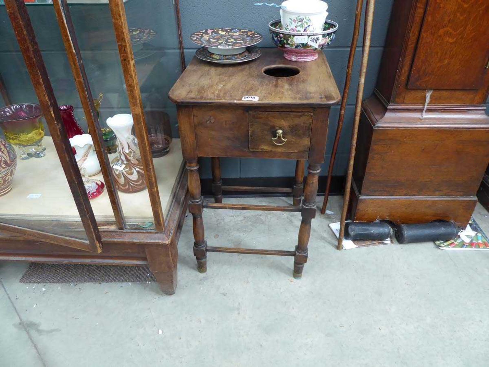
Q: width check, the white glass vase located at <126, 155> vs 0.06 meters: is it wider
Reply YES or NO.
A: YES
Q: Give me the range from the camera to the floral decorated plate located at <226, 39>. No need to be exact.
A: 1.6 meters
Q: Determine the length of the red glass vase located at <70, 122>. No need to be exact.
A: 0.2 meters
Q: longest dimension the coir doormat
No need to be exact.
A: 0.5 meters
